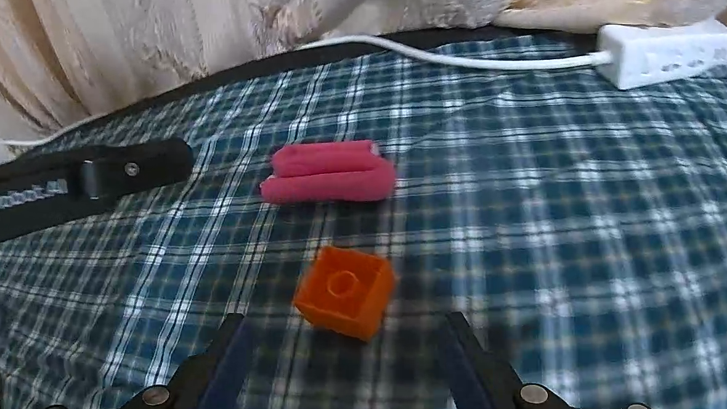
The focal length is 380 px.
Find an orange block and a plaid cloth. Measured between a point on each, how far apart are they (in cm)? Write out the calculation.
Orange block: at (343, 294), depth ≈ 15.3 cm
Plaid cloth: at (644, 244), depth ≈ 14.6 cm
Gap across the image ≈ 15.0 cm
Depth gap = 15.3 − 14.6 = 0.7 cm
Distance = √(gap across the image² + depth gap²) = √(15.0² + 0.7²) = 15.0 cm
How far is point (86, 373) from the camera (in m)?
0.18
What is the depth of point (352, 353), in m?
0.16
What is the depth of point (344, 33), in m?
0.36
